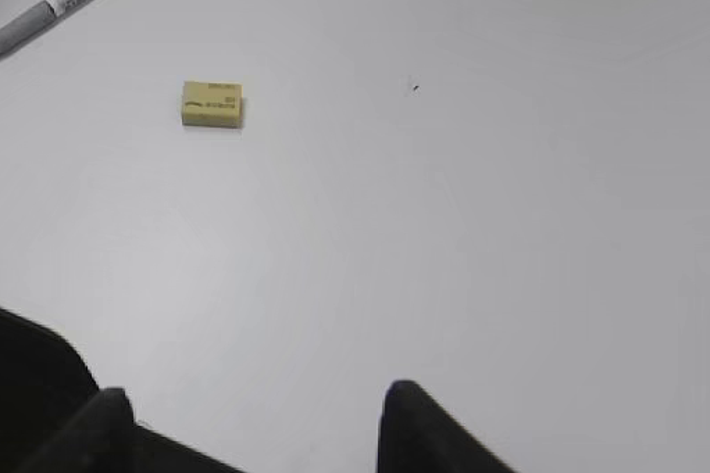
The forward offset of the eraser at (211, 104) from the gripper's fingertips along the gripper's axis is 0.27m.
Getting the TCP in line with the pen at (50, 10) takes 0.11m left and 0.06m up.
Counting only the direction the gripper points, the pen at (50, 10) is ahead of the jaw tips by 0.33m.
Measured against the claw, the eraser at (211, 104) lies left.
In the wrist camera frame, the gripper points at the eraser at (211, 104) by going up.
